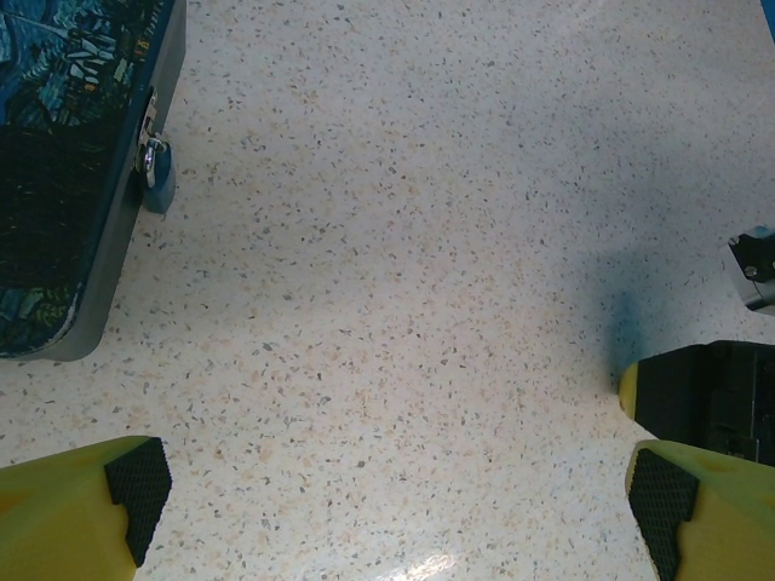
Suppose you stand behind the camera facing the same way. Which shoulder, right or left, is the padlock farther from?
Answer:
right
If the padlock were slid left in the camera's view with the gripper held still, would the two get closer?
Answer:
no
